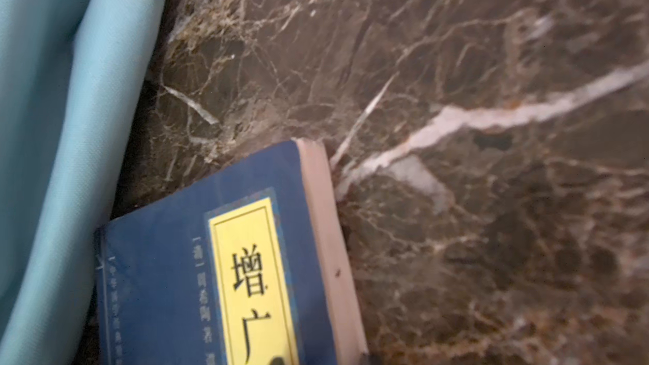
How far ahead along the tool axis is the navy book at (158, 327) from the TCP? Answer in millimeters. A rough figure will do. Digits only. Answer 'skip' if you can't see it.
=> 26
